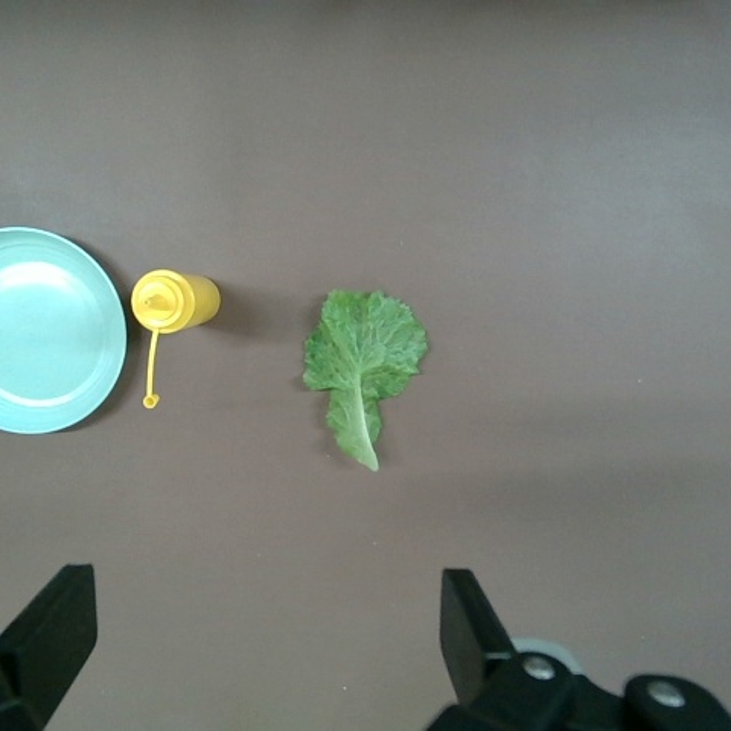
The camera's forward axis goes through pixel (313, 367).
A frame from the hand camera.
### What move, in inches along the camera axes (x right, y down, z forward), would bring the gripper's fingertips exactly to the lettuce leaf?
(2.3, -2.7, 15.8)

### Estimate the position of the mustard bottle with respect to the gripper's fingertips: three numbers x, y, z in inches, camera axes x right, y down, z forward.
(-3.5, -4.2, 10.5)

